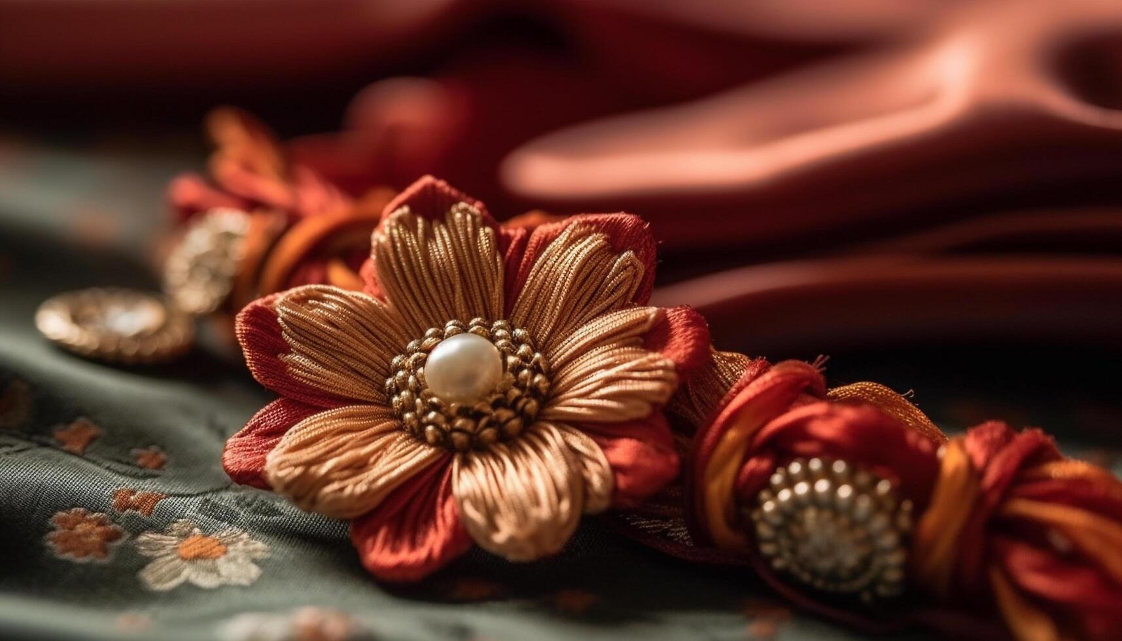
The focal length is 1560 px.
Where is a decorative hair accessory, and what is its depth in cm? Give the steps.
Pixel: (469, 383)
Edge pixels: (227, 443), (704, 326)
Apparent size = sqrt((704 - 227)**2 + (443 - 326)**2) = 491 px
Real size ~ 5.3 cm
Distance = focal length * real size / apparent size = 1560 * 5.3 / 491 = 16.8 cm
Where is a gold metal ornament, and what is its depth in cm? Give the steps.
Pixel: (834, 528)
Edge pixels: (759, 492), (903, 562)
Apparent size = sqrt((903 - 759)**2 + (562 - 492)**2) = 160 px
Real size ~ 1.6 cm
Distance = focal length * real size / apparent size = 1560 * 1.6 / 160 = 15.6 cm
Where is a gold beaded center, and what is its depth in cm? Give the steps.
Pixel: (483, 412)
Edge pixels: (392, 403), (547, 375)
Apparent size = sqrt((547 - 392)**2 + (403 - 375)**2) = 158 px
Real size ~ 1.7 cm
Distance = focal length * real size / apparent size = 1560 * 1.7 / 158 = 16.8 cm
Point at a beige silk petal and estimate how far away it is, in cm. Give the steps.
Pixel: (346, 459)
Edge pixels: (265, 475), (442, 450)
Apparent size = sqrt((442 - 265)**2 + (475 - 450)**2) = 179 px
Real size ~ 1.9 cm
Distance = focal length * real size / apparent size = 1560 * 1.9 / 179 = 16.6 cm
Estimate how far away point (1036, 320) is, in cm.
19.9
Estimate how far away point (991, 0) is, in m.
0.22
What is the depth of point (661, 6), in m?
0.26
